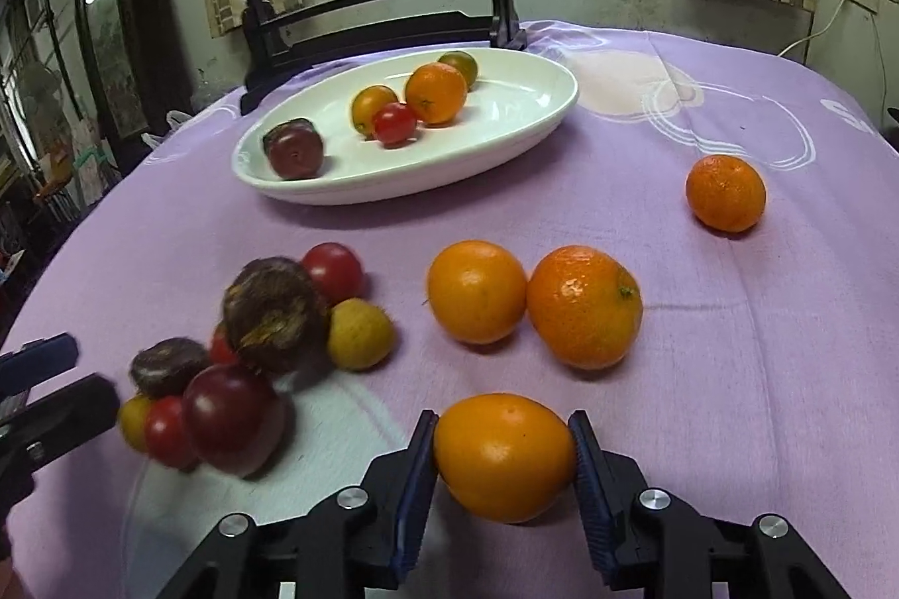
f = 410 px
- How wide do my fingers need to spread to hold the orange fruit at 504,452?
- About 3.5 centimeters.
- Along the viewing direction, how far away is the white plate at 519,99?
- About 28.8 centimeters.
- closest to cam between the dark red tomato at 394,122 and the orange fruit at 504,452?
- The orange fruit.
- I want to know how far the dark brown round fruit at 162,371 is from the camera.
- About 12.7 centimeters.
